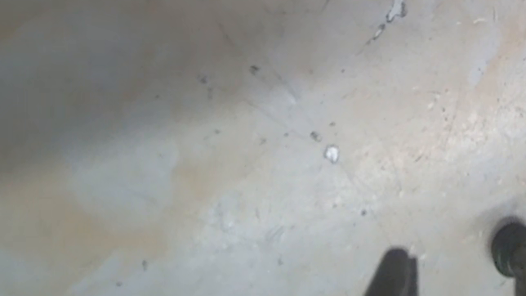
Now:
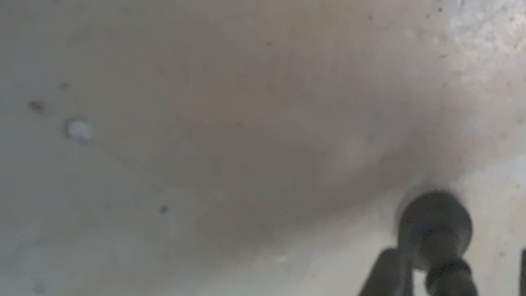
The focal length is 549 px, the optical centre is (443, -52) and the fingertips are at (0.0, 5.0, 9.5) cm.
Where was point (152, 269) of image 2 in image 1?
[347, 255]
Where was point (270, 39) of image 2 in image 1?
[444, 107]
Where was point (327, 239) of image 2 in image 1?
[450, 246]
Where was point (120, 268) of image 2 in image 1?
[329, 252]
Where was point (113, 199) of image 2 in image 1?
[338, 202]
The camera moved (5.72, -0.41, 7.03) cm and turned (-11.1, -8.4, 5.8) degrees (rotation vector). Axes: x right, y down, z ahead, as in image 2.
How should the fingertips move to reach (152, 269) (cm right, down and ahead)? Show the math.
Same point in image 1: (347, 255)
Lens distortion: small
Without the rotation = (347, 255) rotated by (11.1, 8.4, -5.8) degrees = (456, 129)
Parallax in x = 456 - 152 = 304 px
Pixels from centre = 456 - 443 = 13 px
Depth = (focal length × move right - pixels from centre × move ahead) / parallax = (549 × 5.72 - 13 × 7.03) / 304 = (3140.28 - 91.39) / 304 = 3048.89 / 304 = 10.0 cm
Right of the camera ≈ -5.3 cm
Down from the camera ≈ 5.5 cm
From the fingertips = (right, down, depth) - fingertips = (-5.3, 5.5, 10.0) - (0.0, 5.0, 9.5) = (-5.3, 0.5, 0.5) cm
Between the fingers? no
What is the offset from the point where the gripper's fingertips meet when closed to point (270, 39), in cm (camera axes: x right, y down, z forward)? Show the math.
Same point in image 1: (444, 107)
Lens distortion: small
Without the rotation = (444, 107) rotated by (11.1, 8.4, -5.8) degrees = (534, -7)
Parallax in x = 534 - 270 = 264 px
Pixels from centre = 534 - 443 = 91 px
Depth = (focal length × move right - pixels from centre × move ahead) / parallax = (549 × 5.72 - 91 × 7.03) / 264 = (3140.28 - 639.73) / 264 = 2500.55 / 264 = 9.5 cm
Right of the camera = (x - centre x) × depth / focal length = (270 - 443) × 9.5 / 549 = -3.0 cm
Down from the camera = (y - centre y) × depth / focal length = (39 - (-52)) × 9.5 / 549 = 1.6 cm
From the fingertips = (right, down, depth) - fingertips = (-3.0, 1.6, 9.5) - (0.0, 5.0, 9.5) = (-3.0, -3.4, 0.0) cm
Between the fingers? no
